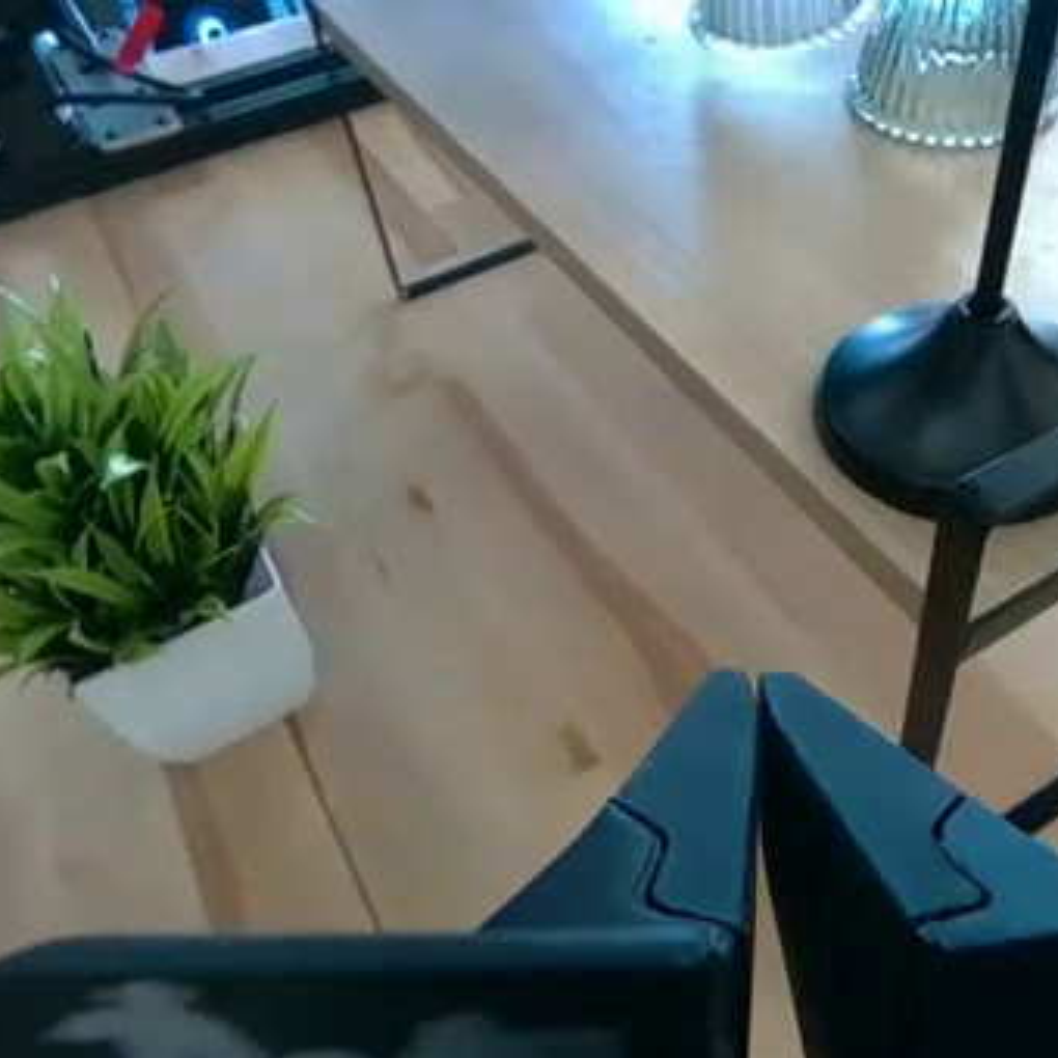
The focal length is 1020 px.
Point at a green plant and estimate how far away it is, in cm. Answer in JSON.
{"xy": [82, 524], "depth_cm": 26.6}
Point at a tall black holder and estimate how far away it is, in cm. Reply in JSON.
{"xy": [953, 378], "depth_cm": 21.0}
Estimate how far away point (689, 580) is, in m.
0.392
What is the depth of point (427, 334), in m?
0.507
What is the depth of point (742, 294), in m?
0.268
